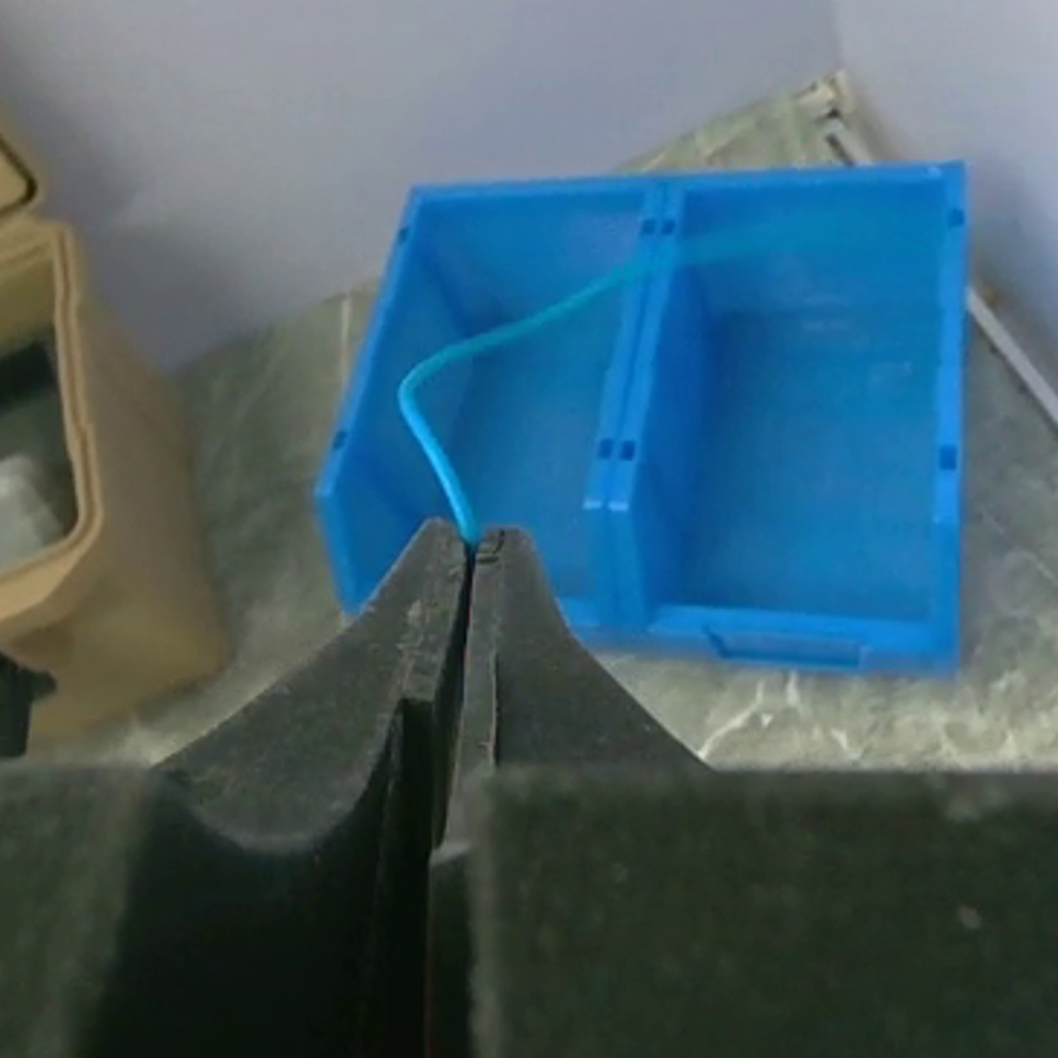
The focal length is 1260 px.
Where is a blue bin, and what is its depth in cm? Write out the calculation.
Position in the image: (714, 433)
Endpoints: (637, 649), (648, 177)
Apparent span = sqrt((648 - 637)**2 + (649 - 177)**2) = 472 px
Real span ~ 24.7 cm
Depth = focal length * real span / apparent span = 1260 * 24.7 / 472 = 65.9 cm
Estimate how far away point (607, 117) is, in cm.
82.4
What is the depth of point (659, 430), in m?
0.622
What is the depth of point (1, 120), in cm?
66.4
